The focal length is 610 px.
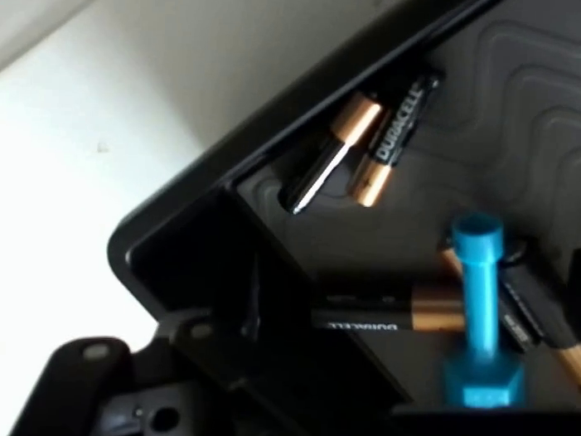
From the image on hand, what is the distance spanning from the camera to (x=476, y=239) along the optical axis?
159 millimetres

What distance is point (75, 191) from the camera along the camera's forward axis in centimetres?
21.0

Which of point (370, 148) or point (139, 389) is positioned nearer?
point (139, 389)

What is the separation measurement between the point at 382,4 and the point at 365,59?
0.159 ft

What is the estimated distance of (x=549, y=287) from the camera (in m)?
0.172

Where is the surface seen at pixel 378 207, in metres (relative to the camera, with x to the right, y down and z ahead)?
(0.027, -0.003, 0.185)

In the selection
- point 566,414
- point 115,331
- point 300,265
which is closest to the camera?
point 566,414

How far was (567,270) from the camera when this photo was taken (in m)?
0.182

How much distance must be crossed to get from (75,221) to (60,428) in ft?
0.447

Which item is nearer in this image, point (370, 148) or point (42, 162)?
point (370, 148)

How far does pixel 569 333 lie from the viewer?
0.175m

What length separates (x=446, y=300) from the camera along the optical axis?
0.600ft

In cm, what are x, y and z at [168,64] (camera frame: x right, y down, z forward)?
(-3.6, -4.6, 17.9)

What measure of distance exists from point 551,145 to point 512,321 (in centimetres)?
5.3

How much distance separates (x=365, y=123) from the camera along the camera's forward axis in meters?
0.163

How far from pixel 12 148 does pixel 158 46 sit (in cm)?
6.7

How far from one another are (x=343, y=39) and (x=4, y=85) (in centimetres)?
10.8

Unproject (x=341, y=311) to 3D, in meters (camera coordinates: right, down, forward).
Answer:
(0.016, 0.029, 0.192)

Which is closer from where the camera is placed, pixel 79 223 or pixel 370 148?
pixel 370 148

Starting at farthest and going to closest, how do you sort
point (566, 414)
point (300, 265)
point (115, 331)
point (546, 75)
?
point (115, 331) → point (300, 265) → point (546, 75) → point (566, 414)

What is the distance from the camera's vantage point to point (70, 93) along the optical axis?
7.44 inches

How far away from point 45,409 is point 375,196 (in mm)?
106

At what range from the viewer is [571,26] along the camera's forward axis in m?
0.149
